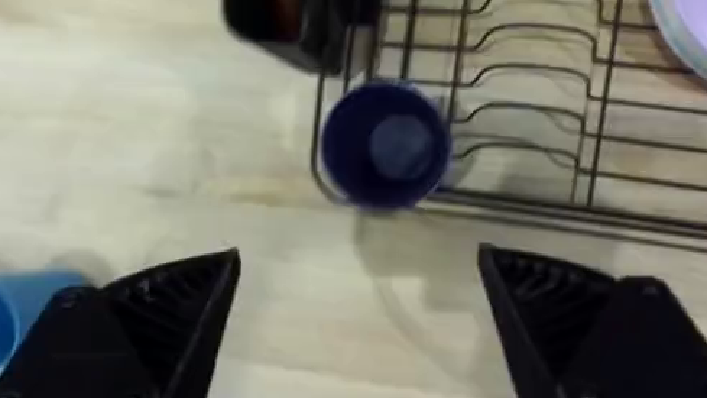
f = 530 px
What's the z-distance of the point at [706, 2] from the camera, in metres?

About 0.330 m.

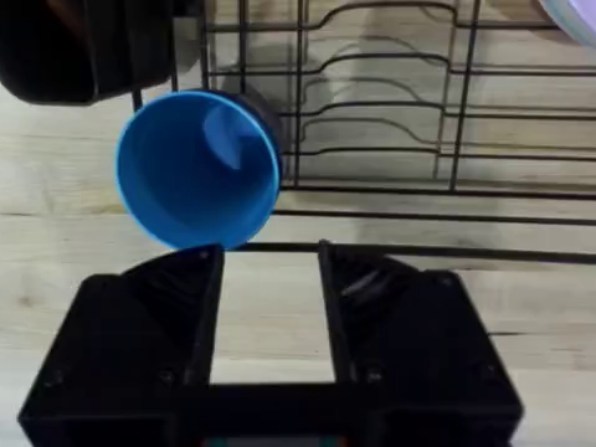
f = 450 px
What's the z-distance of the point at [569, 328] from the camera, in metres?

About 0.385 m.

